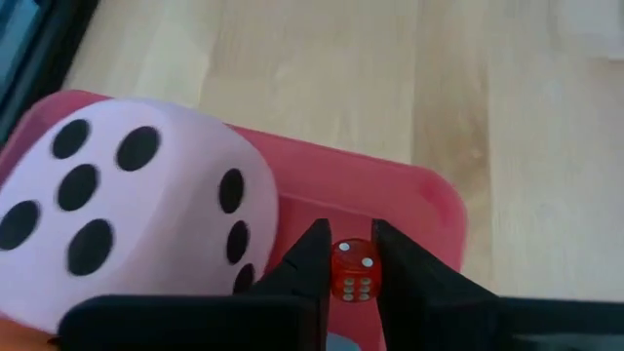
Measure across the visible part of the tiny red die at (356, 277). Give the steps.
Real size ≈ 1.7 cm
Opposite edges: (356, 238), (356, 301)
Size in pixels = 301 − 238 = 63 px
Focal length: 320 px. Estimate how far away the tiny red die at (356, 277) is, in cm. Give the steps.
Distance = focal length × real size / size in pixels = 320 × 1.7 / 63 = 8.6 cm
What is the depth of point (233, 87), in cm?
20.2
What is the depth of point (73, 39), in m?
0.215
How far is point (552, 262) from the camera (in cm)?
16.8
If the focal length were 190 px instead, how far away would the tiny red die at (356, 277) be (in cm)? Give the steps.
Distance = focal length × real size / size in pixels = 190 × 1.7 / 63 = 5.1 cm
